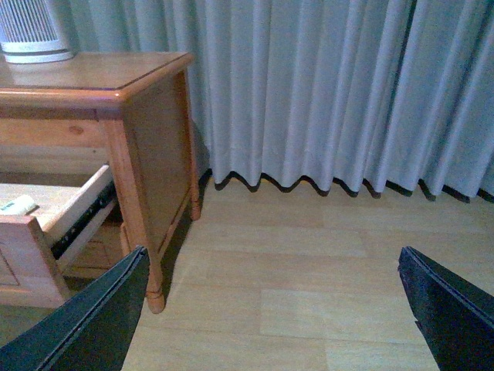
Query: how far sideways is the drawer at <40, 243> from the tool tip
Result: Close to 24.1 centimeters to the left.
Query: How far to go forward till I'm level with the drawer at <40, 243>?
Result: About 18.9 centimeters, forward only.
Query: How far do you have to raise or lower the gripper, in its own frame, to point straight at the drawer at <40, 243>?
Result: Shift 15.4 centimeters down.
